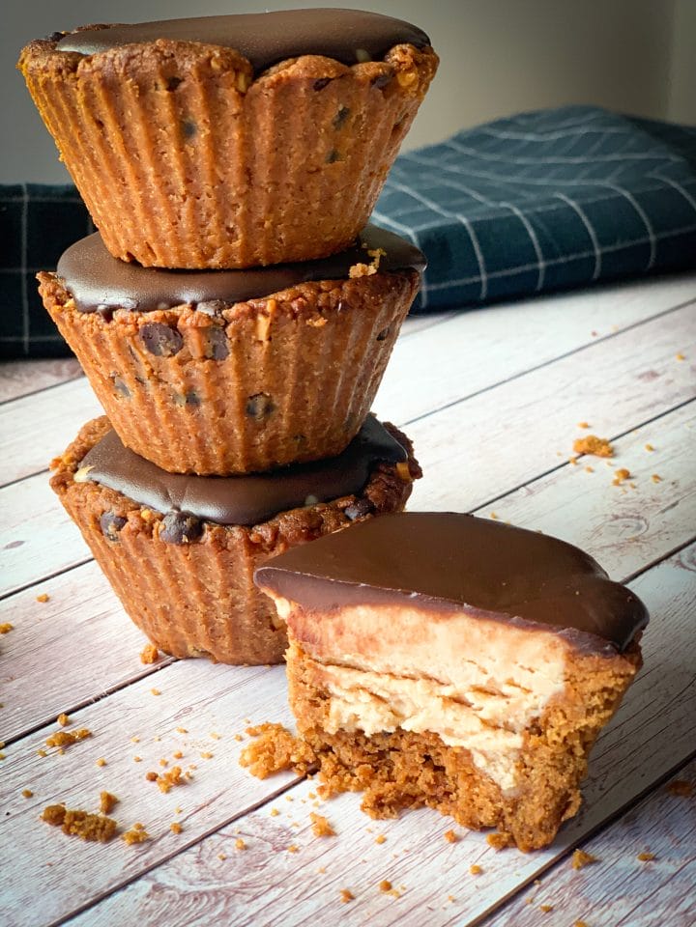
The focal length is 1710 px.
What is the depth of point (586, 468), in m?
0.40
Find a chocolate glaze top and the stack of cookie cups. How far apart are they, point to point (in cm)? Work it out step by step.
Chocolate glaze top: at (460, 575), depth ≈ 27.5 cm
Stack of cookie cups: at (227, 299), depth ≈ 28.5 cm
Difference in the image plane ≈ 5.9 cm
Depth difference = 28.5 − 27.5 = 1.0 cm
Distance = √(difference in the image plane² + depth difference²) = √(5.9² + 1.0²) = 6.0 cm
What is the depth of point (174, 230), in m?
0.29
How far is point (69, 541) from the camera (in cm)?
37.4
